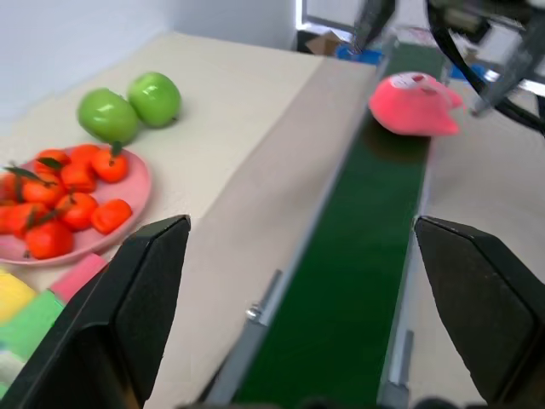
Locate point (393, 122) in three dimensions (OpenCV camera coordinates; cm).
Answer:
(13.0, -8.9, 35.8)

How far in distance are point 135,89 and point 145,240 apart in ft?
1.534

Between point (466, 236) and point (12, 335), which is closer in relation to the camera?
point (466, 236)

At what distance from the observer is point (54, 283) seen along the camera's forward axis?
0.984 feet

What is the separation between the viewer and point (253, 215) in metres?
0.388

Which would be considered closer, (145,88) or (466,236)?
(466,236)

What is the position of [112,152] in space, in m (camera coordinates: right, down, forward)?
(-0.191, -0.063, 0.400)

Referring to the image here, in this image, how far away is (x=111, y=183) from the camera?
40.7cm

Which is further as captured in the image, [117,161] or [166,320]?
[117,161]

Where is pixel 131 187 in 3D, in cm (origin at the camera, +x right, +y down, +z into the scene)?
(-17.1, -2.2, 40.7)

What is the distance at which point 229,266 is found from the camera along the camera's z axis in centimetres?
34.0

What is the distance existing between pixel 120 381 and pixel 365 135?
36.2 centimetres

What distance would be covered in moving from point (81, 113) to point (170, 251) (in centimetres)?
43.9

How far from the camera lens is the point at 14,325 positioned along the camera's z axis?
26.9 cm

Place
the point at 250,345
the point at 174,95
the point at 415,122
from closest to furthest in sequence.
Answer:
the point at 250,345, the point at 415,122, the point at 174,95

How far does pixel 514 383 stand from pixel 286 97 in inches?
22.04

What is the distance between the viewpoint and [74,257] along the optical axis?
32.1cm

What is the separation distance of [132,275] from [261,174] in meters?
0.378

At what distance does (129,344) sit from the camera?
0.203ft

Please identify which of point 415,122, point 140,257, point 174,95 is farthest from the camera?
point 174,95

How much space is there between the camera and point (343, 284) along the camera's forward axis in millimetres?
245

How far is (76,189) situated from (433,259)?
396 millimetres

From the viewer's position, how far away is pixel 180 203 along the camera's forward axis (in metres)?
0.404
